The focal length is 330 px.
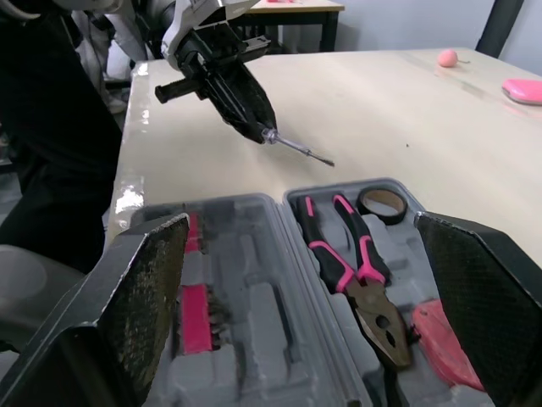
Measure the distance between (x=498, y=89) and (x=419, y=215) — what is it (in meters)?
0.656

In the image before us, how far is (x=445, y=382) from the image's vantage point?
0.602ft

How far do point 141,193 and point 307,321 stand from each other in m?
0.218

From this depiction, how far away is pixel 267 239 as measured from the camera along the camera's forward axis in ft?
0.900

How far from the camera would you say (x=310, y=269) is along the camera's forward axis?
24.3 cm

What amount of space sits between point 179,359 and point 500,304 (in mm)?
179

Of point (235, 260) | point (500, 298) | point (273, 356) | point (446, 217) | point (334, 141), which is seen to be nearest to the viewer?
point (500, 298)

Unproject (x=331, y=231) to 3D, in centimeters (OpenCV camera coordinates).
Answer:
(4.9, 2.3, 27.6)

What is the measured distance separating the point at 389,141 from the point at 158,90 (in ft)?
0.935

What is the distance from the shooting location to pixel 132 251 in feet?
0.220

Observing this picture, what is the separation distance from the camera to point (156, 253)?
2.95 inches

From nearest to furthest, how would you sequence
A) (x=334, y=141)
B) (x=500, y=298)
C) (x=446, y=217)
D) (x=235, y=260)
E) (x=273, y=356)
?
1. (x=500, y=298)
2. (x=446, y=217)
3. (x=273, y=356)
4. (x=235, y=260)
5. (x=334, y=141)

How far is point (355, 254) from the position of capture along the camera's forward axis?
257 millimetres

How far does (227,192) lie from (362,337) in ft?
0.621

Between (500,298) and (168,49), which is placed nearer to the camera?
(500,298)

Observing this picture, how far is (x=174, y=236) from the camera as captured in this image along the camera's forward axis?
3.50 inches

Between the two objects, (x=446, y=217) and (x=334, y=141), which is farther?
(x=334, y=141)

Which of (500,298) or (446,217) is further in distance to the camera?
(446,217)

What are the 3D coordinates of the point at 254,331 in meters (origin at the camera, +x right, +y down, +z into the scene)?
(-0.012, 0.080, 0.208)

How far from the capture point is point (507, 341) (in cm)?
6.2

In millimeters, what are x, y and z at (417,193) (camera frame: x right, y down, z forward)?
(148, -10, 336)

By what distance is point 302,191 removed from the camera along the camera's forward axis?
1.009 ft

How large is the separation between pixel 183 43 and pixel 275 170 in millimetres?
153
